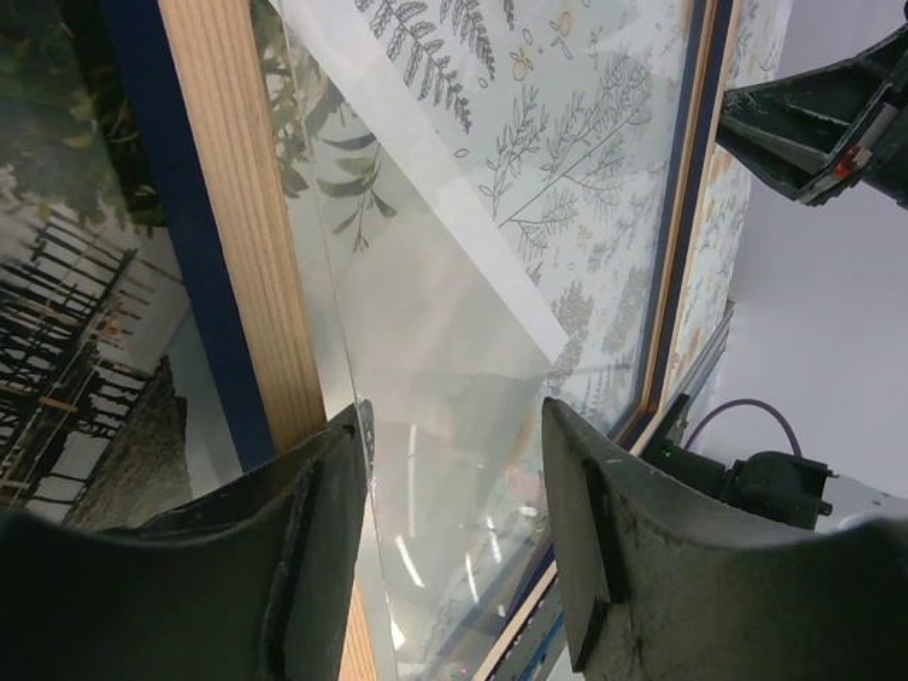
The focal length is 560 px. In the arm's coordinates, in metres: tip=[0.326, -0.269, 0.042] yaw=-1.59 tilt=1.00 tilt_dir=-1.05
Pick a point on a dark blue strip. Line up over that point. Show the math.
Dark blue strip: pixel (134, 21)
Going straight down, the gripper lands at: (363, 379)
Offset right in the picture ~ -0.051 m
Offset up in the picture ~ 0.090 m
Picture right, in the arm's axes = (cos(yaw), sin(yaw)) = (cos(-1.59), sin(-1.59)) = (-0.019, -1.000)
Picture up, in the arm's axes = (-sin(yaw), cos(yaw)) = (1.000, -0.019)
Move = offset right * picture right + offset up * picture up = -0.051 * (-0.019, -1.000) + 0.090 * (1.000, -0.019) = (0.091, 0.049) m
New position = tip + move = (0.326, -0.269) + (0.091, 0.049) = (0.417, -0.220) m
Length of the move = sqrt(0.091**2 + 0.049**2) = 0.103 m
Lined up before moving (within 0.02 m)? 0.103 >= 0.02, so no
